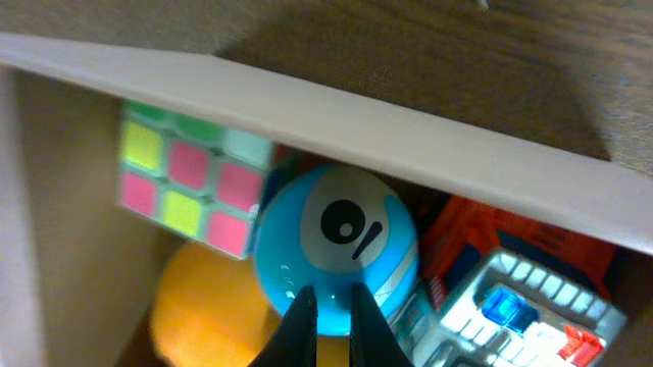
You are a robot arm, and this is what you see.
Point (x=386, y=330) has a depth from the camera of 6.7 cm.
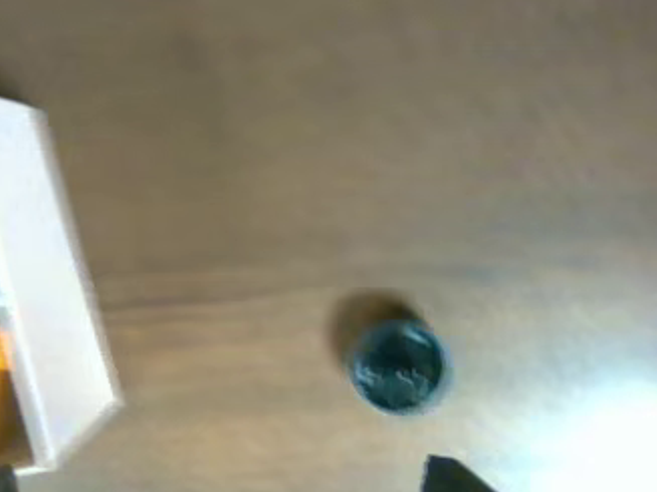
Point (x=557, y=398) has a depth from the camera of 37.9 cm.
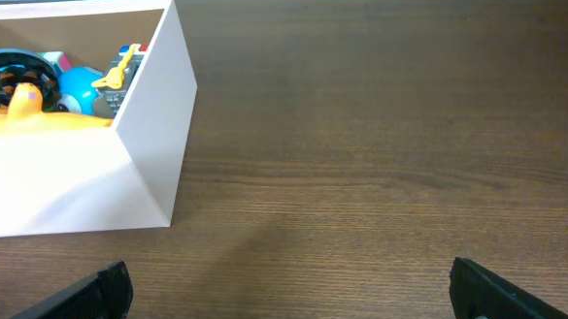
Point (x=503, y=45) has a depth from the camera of 42.0 cm.
